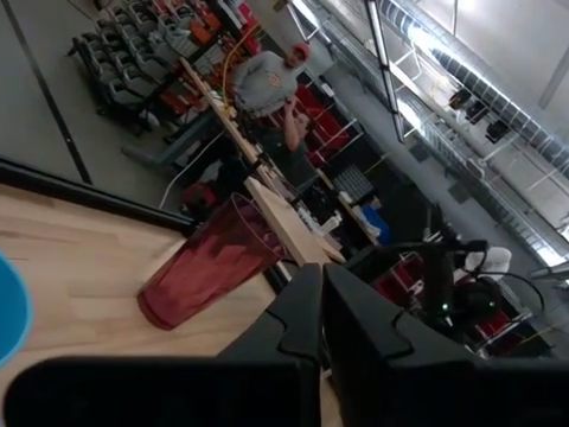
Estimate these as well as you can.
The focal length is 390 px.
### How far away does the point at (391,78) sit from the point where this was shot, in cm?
465.5 cm

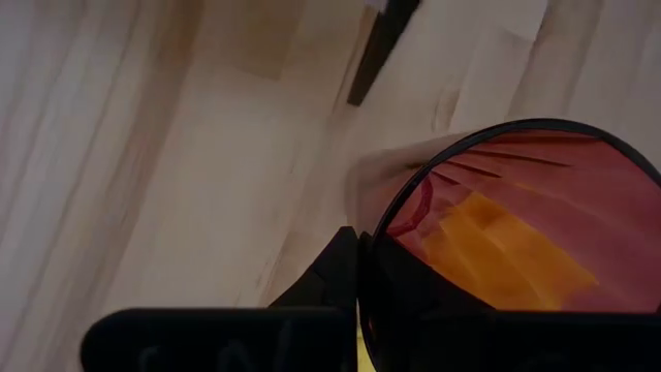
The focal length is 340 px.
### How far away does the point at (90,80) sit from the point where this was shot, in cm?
24.8 cm

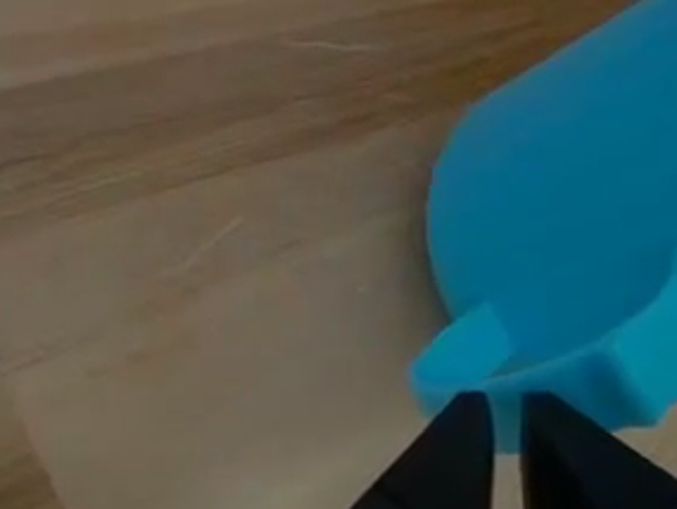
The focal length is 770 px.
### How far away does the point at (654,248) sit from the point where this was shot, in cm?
12.4 cm

